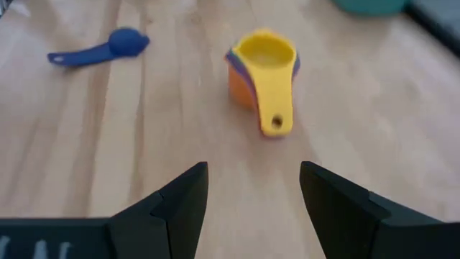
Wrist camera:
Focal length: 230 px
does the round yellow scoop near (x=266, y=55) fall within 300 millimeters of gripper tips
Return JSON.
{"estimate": true}
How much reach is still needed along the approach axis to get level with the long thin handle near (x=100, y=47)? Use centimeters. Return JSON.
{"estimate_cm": 25.5}
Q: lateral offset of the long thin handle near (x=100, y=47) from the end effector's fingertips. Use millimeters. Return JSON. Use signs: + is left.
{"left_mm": 197}
